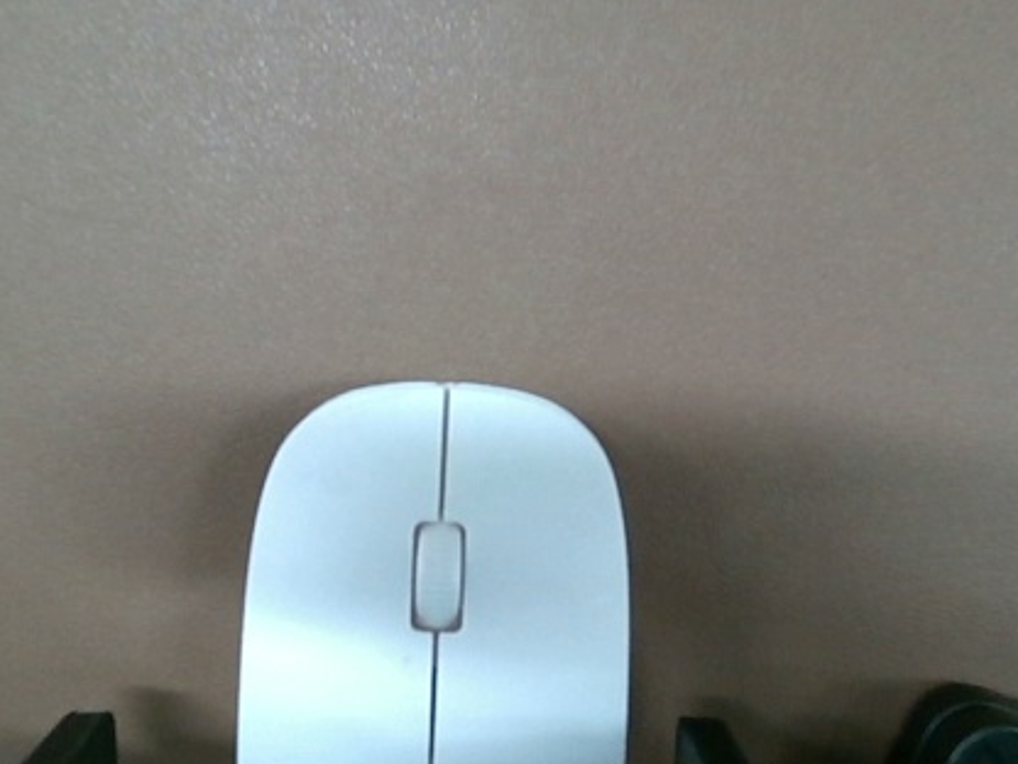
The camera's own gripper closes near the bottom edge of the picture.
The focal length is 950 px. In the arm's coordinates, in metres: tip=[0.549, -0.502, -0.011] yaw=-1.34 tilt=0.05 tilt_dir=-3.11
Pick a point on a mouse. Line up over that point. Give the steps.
Mouse: pixel (431, 640)
Where the gripper would land: (398, 739)
Offset right in the image ≈ 0.006 m
Offset up in the image ≈ 0.026 m
Image right, in the arm's axes = (cos(yaw), sin(yaw)) = (cos(-1.34), sin(-1.34)) = (0.229, -0.973)
Image up, in the arm's axes = (-sin(yaw), cos(yaw)) = (0.973, 0.229)
Move = offset right × image right + offset up × image up = 0.006 × (0.229, -0.973) + 0.026 × (0.973, 0.229) = (0.027, 0.000) m
Target = tip + move = (0.549, -0.502) + (0.027, 0.000) = (0.576, -0.502) m
Distance to move = √(0.027² + 0.000²) = 0.027 m
Lined up already (within 0.02 m)? 0.027 ≥ 0.02, so no
